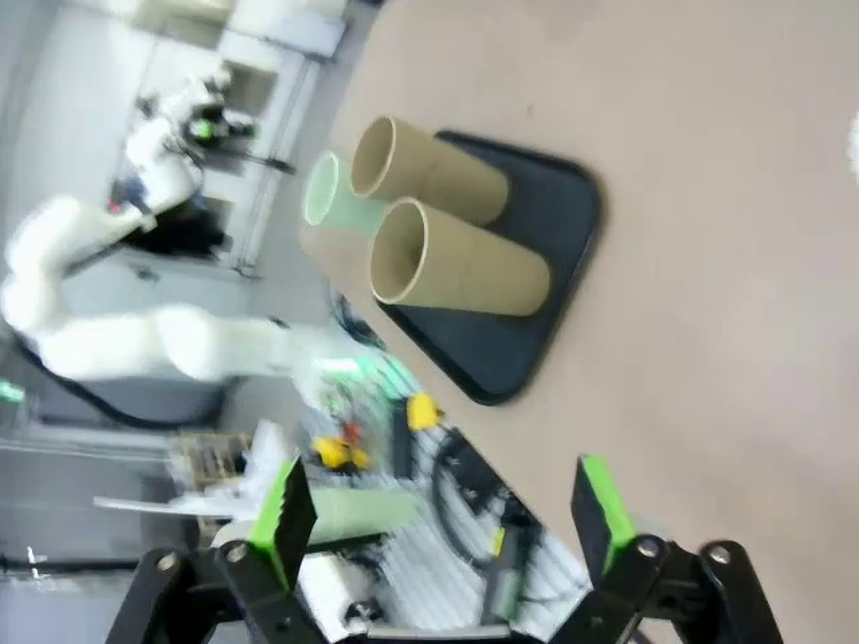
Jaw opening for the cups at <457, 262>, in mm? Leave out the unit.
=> 73
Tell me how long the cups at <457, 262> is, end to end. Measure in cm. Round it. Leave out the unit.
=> 17
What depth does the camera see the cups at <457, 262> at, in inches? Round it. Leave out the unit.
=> 15
